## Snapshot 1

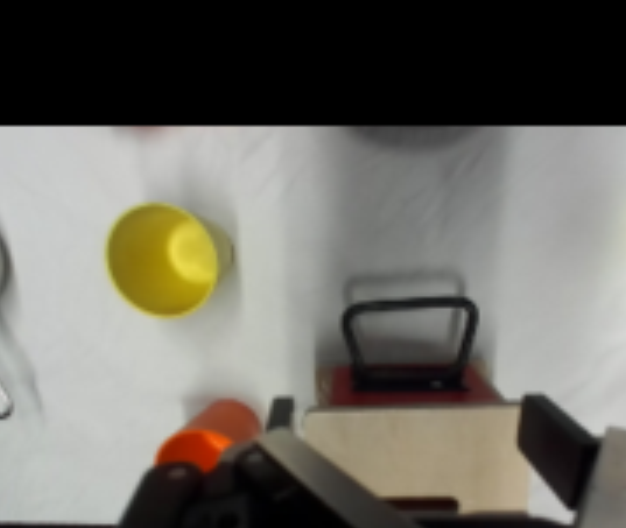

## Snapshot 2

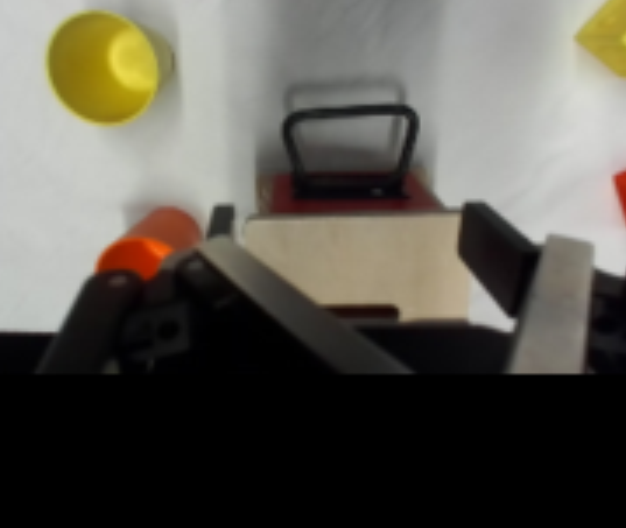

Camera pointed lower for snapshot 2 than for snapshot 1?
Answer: Yes
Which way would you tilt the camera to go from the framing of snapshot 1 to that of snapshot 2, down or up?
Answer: Down
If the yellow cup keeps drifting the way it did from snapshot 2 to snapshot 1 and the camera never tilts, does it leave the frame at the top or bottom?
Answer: Bottom
